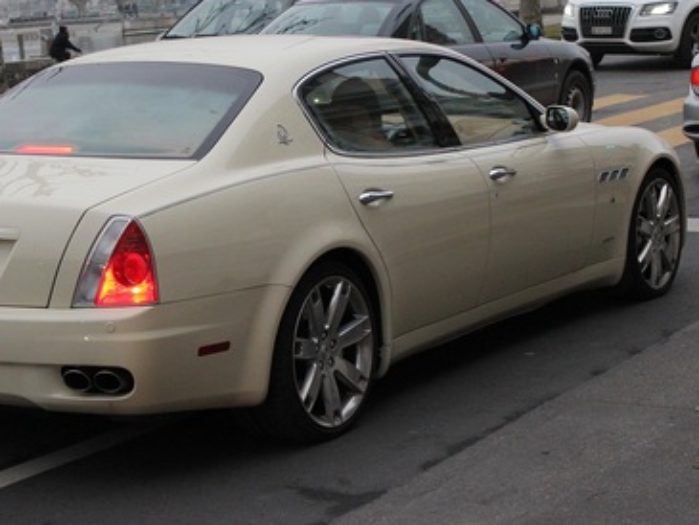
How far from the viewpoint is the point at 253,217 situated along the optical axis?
6.13 m

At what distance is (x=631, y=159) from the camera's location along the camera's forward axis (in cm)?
853

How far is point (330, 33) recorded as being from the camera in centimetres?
1465

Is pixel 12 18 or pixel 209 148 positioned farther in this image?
pixel 12 18

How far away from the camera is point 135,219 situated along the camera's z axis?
5790mm

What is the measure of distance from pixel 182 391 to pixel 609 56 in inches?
898

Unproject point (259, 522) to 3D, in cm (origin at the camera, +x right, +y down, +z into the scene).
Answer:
(-29, 85, 565)

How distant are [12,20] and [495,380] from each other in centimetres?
4838

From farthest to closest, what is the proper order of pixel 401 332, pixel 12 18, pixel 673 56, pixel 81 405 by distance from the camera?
pixel 12 18, pixel 673 56, pixel 401 332, pixel 81 405

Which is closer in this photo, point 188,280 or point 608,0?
point 188,280

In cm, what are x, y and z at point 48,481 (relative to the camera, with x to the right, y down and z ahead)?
(-107, 78, 616)

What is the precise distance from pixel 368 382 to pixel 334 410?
23 centimetres

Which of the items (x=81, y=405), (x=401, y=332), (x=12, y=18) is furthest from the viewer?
(x=12, y=18)

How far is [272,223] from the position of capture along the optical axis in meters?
6.20

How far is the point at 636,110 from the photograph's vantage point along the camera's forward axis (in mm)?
19028

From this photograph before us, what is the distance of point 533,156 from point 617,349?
99 cm

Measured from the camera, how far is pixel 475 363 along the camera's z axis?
7798 millimetres

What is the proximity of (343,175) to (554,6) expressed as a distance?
1517 inches

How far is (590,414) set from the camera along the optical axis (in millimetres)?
6826

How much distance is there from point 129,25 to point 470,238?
3802 cm

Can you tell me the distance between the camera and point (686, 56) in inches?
952

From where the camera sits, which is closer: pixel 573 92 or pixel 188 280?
pixel 188 280

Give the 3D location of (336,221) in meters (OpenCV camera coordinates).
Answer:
(-0.05, -0.15, 6.47)
